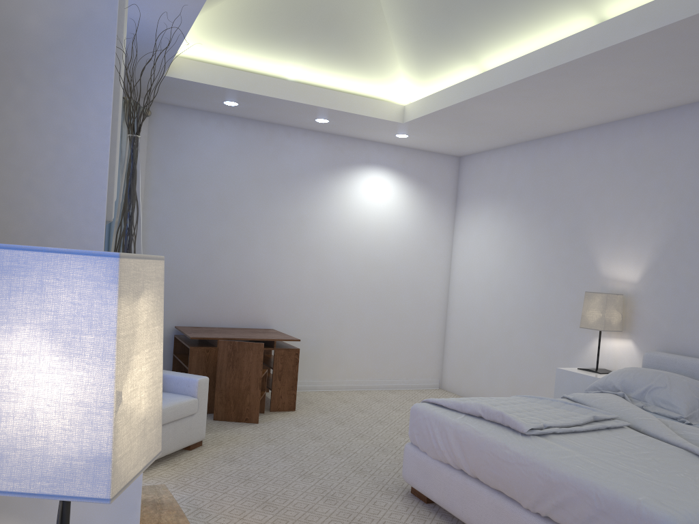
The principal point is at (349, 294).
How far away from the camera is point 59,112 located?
123 cm

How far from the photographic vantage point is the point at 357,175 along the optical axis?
19.6ft

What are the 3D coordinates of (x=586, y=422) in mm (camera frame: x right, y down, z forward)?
(1157, 626, 2949)

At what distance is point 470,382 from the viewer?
6093mm

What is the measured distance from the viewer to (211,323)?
5.46 meters

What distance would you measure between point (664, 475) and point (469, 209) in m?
4.25

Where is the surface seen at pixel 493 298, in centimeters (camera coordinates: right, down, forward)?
(139, 4, 583)

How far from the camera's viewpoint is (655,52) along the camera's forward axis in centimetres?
325

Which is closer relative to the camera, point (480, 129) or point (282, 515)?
point (282, 515)

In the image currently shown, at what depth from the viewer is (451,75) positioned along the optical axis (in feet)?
15.3

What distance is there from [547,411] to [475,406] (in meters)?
0.42

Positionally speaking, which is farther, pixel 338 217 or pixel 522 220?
pixel 338 217

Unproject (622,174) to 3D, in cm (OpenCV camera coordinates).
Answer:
(205, -90, 454)

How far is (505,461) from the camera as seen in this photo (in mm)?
2580

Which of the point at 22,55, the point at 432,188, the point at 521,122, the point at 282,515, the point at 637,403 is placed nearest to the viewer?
the point at 22,55

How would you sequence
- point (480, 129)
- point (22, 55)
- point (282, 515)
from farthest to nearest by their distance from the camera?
point (480, 129) > point (282, 515) > point (22, 55)

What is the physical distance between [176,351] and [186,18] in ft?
9.55

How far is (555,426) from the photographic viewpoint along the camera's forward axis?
2818 millimetres

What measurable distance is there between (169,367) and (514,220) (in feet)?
11.2

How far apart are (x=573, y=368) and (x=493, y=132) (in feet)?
7.04

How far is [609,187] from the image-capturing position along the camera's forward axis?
465cm

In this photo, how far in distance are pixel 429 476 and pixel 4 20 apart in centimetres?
265

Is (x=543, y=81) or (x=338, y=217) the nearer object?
(x=543, y=81)
